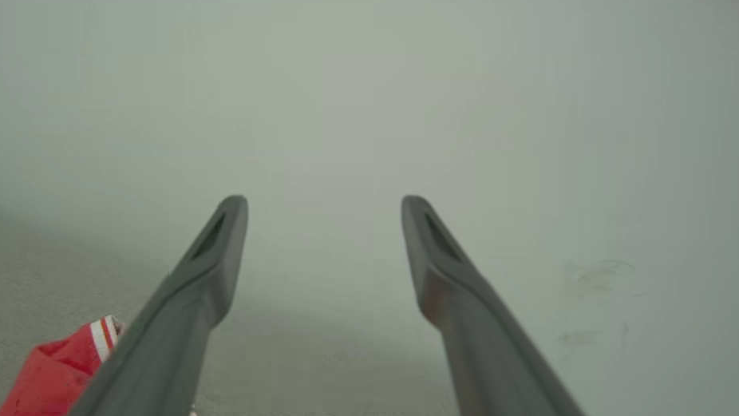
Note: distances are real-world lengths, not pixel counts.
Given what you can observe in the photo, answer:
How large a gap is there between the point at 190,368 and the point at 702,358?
71.9 centimetres

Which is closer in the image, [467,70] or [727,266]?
[467,70]

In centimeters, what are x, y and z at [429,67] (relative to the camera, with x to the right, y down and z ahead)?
(7.1, -16.8, 46.7)

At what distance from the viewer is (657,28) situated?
1.452 feet

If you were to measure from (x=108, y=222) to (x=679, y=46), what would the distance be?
772 mm

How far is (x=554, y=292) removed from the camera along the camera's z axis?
0.552m

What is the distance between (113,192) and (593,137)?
2.125 ft

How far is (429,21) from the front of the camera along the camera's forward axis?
450 millimetres

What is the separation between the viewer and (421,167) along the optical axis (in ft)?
1.659

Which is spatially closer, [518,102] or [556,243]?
[518,102]

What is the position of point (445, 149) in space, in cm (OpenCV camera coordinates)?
(9.4, -7.3, 49.7)

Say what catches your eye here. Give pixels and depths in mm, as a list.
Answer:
- T-shirt [36,413]: 227 mm
- pale wall [330,60]: 468 mm

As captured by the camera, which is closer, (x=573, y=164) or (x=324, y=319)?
(x=573, y=164)

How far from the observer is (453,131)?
1.606 ft

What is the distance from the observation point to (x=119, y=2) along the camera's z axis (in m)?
0.453

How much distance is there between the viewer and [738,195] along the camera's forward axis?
1.634ft

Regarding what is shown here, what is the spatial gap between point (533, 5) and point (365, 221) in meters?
0.322

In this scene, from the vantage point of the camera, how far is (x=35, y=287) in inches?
14.66
